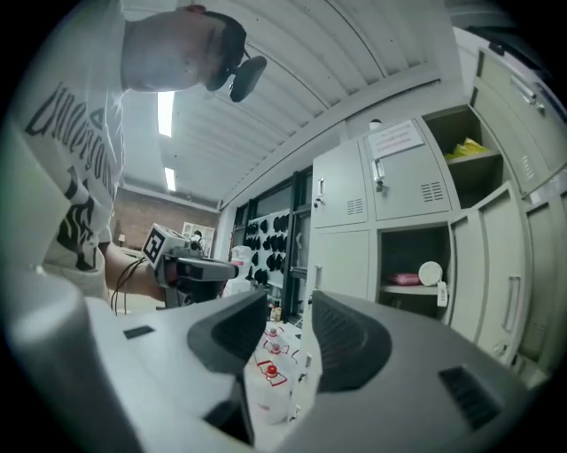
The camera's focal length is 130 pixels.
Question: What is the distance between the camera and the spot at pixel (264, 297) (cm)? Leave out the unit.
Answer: 9.7

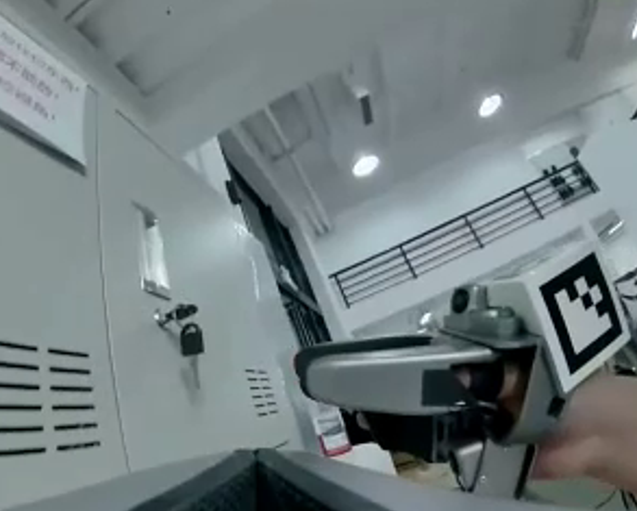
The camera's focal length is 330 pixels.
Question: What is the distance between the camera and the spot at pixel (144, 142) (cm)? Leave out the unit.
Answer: 38.6

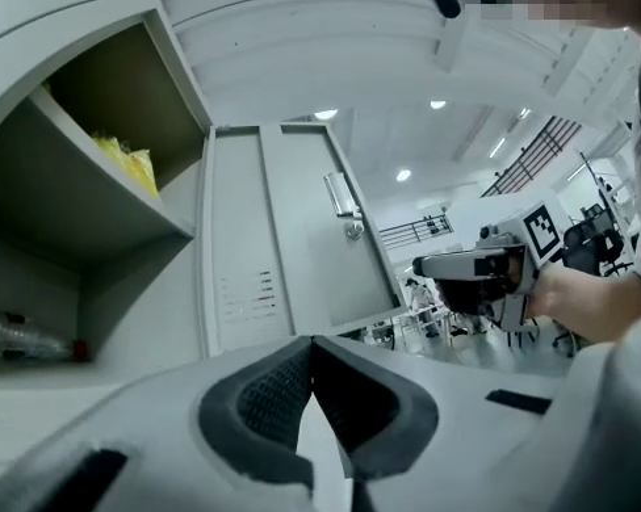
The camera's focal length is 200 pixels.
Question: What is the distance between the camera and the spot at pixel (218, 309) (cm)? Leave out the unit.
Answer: 22.6

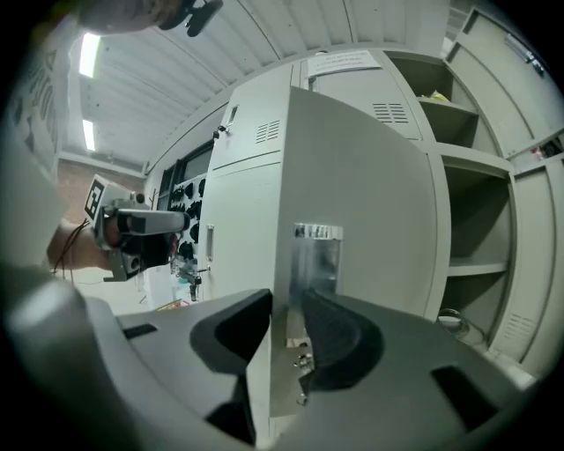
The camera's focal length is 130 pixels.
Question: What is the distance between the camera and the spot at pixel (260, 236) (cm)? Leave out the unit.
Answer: 28.1

